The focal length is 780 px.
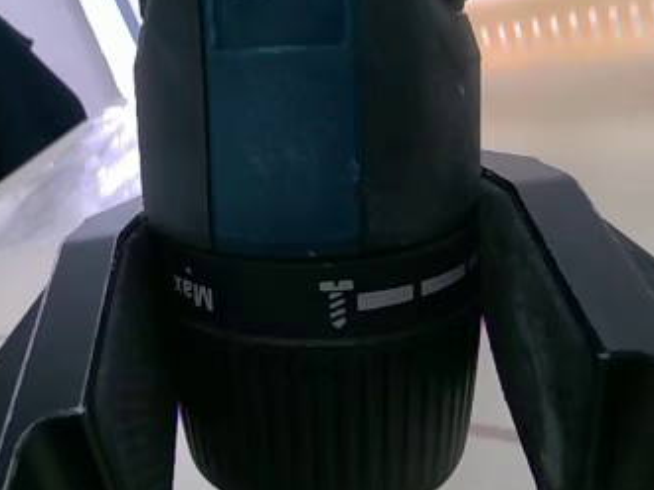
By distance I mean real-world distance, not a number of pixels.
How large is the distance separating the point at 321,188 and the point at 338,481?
34 millimetres

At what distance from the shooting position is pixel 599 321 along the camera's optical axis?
6.5 centimetres

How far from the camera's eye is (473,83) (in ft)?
0.26

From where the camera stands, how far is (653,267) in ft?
0.24

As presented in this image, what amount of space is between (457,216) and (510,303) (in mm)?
10

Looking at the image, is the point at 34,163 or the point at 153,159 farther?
the point at 34,163

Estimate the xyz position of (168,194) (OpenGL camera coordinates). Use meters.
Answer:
(-0.016, 0.005, -0.078)

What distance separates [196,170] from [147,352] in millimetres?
20

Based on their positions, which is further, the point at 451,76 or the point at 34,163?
the point at 34,163

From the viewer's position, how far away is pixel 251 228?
0.07 metres

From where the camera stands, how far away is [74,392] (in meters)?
0.06

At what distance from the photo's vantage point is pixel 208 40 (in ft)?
0.23

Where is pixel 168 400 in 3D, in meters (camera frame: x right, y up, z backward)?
(-0.018, -0.017, -0.088)

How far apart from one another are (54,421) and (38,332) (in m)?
0.01

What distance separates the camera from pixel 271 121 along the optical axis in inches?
2.81

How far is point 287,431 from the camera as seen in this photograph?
0.277ft

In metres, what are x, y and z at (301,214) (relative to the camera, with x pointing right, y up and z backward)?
(-0.003, 0.003, -0.074)

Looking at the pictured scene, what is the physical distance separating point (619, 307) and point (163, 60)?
46mm

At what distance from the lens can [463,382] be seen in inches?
3.61

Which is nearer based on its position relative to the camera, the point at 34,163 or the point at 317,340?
the point at 317,340
